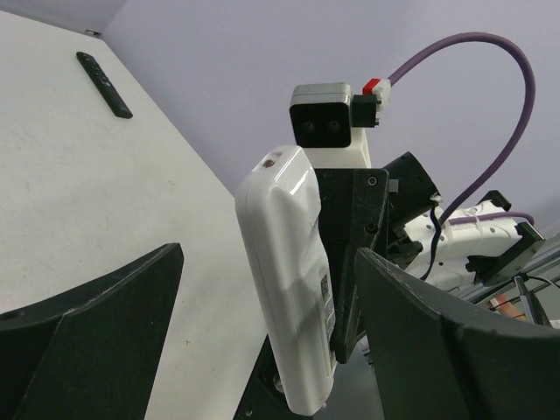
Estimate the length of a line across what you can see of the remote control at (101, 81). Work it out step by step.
Real span ≈ 16.2 cm
Endpoints: (81, 51), (126, 118)
Span in pixels = √((126 − 81)² + (118 − 51)²) = 81 px
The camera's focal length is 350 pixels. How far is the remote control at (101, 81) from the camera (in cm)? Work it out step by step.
Depth = focal length × real span / span in pixels = 350 × 16.2 / 81 = 70.0 cm
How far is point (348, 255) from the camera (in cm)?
20.5
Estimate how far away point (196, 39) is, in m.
0.779
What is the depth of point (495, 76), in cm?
68.7
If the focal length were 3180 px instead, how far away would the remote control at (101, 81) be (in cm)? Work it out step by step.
Depth = focal length × real span / span in pixels = 3180 × 16.2 / 81 = 636.0 cm
